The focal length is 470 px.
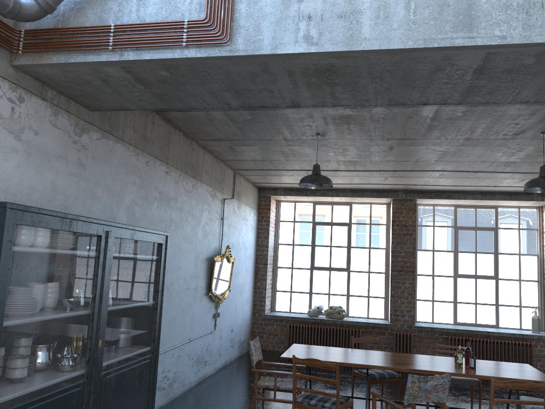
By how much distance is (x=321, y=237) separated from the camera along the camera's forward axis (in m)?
12.1

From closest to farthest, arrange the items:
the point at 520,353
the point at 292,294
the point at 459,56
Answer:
the point at 459,56, the point at 520,353, the point at 292,294

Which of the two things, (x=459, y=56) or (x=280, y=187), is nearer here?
(x=459, y=56)

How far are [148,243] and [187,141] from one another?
9.01 ft

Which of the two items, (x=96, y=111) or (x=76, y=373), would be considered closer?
(x=76, y=373)

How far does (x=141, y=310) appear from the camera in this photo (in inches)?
183

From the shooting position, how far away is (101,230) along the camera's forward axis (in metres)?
3.88

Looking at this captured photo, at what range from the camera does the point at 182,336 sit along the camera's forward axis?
7.16 meters

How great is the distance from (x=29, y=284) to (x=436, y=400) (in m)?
3.96

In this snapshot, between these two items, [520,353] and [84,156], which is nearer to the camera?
[84,156]

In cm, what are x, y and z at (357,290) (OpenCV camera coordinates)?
(211, 214, 1175)

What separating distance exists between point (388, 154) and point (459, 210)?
4.76 metres

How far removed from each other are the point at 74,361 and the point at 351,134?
15.1ft

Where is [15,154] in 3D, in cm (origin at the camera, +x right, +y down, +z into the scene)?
(-203, -39, 373)

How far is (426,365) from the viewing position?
5717 mm

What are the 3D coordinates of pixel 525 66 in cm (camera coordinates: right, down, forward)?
(171, -94, 320)

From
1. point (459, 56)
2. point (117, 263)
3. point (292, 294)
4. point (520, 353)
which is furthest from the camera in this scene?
point (292, 294)

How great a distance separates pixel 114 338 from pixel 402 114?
13.3 ft

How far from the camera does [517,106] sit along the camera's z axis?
17.2 ft

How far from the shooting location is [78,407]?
3642 millimetres

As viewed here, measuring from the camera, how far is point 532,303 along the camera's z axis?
10.9m

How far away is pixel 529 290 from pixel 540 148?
5.34m

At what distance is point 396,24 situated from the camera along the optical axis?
3.07 m
